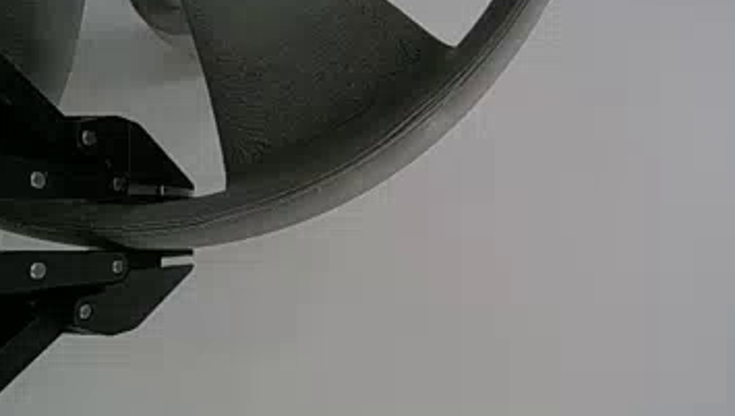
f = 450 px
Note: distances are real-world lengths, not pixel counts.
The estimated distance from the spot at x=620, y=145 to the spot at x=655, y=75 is 6 centimeters.
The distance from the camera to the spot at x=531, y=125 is 33 centimeters.
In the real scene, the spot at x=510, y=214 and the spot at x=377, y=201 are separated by 10 centimeters, point to point.
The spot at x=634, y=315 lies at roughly 32 centimeters from the camera.
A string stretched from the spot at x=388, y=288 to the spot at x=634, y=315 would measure 18 centimeters.
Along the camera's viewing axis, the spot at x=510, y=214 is 32 centimeters out.
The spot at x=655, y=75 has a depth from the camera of 33 centimeters.
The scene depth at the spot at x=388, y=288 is 31 centimeters.
